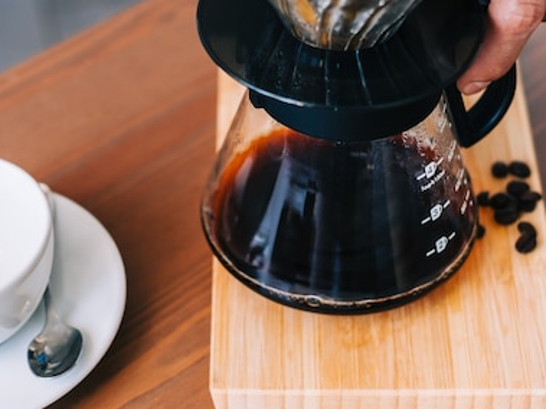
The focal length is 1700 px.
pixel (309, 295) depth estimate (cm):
77.1
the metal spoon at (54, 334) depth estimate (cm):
76.9
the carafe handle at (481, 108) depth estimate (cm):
78.2
